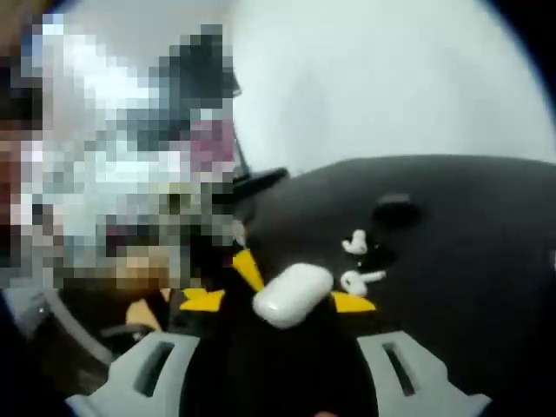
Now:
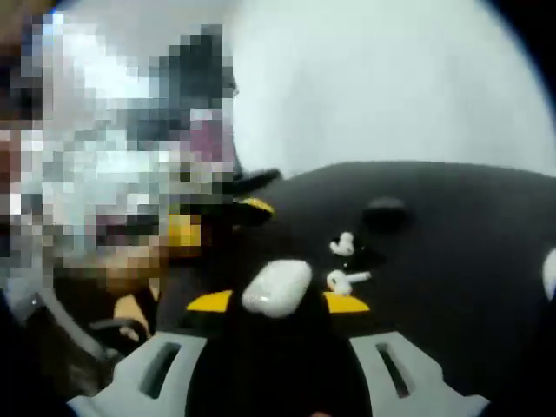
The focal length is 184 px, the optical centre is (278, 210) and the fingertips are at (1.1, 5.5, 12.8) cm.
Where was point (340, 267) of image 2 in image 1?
[354, 267]
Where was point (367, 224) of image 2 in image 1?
[380, 221]
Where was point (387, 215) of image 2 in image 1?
[399, 211]
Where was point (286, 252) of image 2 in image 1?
[298, 253]
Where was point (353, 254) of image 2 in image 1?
[366, 252]
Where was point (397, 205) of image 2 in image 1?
[408, 200]
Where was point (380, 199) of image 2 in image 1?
[390, 194]
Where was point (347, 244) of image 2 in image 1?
[360, 242]
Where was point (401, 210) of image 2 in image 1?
[413, 205]
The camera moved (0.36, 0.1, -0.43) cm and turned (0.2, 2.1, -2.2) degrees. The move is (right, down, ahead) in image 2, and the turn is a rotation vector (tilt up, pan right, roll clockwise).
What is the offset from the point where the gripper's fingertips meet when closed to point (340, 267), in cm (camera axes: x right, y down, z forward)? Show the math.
Match in image 1: (354, 267)
Lens distortion: small
With the camera's turn undone = (354, 267) rotated by (-0.2, -2.1, 2.2) degrees = (344, 270)
Disparity in x = 344 - 340 = 4 px, too small to triangulate
Depth by eye ~ 15.1 cm
Right of the camera ~ 5.5 cm
Down from the camera ~ 5.1 cm
Offset = (right, down, depth) - fingertips = (5.5, 5.1, 15.1) - (1.1, 5.5, 12.8) = (4.4, -0.4, 2.3) cm
Between the fingers? no
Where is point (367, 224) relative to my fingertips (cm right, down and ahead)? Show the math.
Match in image 1: (380, 221)
Lens distortion: too large to triangulate
Depth by eye ~ 20.2 cm
Right of the camera ~ 10.8 cm
Down from the camera ~ 1.7 cm
Offset = (right, down, depth) - fingertips = (10.8, 1.7, 20.2) - (1.1, 5.5, 12.8) = (9.7, -3.8, 7.4) cm
Between the fingers? no
